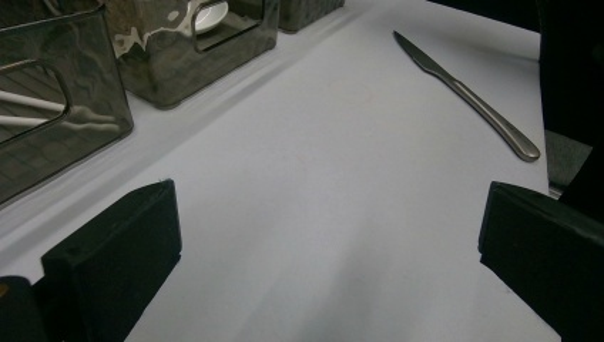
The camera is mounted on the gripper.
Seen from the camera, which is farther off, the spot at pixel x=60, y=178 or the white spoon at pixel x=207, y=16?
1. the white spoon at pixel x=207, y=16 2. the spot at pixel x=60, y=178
1.
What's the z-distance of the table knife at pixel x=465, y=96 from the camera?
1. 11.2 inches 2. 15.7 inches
1.
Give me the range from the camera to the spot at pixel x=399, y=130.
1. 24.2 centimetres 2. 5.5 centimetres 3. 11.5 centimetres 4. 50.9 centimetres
1.
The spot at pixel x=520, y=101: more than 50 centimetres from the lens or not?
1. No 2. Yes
1.
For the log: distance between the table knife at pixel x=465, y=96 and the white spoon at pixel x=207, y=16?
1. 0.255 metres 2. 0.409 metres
1.
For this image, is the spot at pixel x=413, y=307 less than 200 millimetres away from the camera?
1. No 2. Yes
2.
